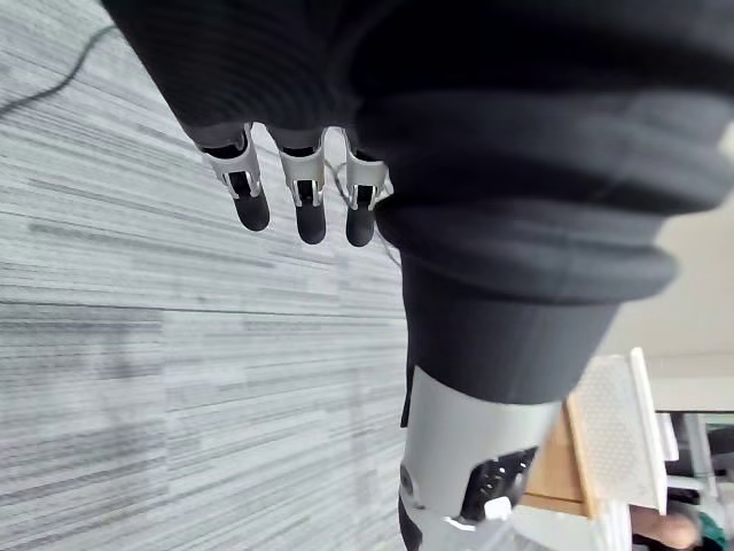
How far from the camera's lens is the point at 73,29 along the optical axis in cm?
60.3

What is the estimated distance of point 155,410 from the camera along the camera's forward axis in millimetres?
583

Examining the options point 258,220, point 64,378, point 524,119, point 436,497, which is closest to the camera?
point 524,119

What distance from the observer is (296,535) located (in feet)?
2.35

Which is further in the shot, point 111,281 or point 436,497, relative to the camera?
point 111,281

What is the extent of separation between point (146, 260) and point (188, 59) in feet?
2.19

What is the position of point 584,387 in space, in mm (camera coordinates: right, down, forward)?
(590, 283, 979)

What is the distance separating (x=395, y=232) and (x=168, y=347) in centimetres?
67.5

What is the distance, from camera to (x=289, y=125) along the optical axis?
3.24 inches

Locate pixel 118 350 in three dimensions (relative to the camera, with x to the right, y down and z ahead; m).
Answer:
(-0.418, 0.103, 0.563)

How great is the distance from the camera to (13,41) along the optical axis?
538mm

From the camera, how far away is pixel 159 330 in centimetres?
61.0

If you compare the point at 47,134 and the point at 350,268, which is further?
the point at 350,268

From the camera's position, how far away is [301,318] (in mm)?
826

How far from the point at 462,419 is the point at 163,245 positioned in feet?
2.35

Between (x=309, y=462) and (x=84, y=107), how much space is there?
2.634 ft

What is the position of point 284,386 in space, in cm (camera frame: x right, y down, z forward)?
(-20.0, 21.8, 76.1)

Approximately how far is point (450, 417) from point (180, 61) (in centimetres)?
8.1

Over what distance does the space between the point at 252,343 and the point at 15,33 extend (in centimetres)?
65.2

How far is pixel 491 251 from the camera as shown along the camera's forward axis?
0.05m

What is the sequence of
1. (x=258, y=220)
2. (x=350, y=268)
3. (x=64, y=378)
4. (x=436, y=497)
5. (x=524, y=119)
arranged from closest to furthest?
(x=524, y=119) → (x=436, y=497) → (x=258, y=220) → (x=64, y=378) → (x=350, y=268)

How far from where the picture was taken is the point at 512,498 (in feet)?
0.27

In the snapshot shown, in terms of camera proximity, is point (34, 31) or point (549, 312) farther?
point (34, 31)
